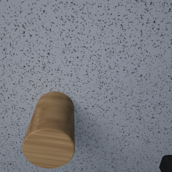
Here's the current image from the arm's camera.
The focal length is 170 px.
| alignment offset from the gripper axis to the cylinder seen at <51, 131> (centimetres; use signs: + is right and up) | (-0.9, 1.4) |
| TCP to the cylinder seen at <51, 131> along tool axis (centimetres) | 0.9 |
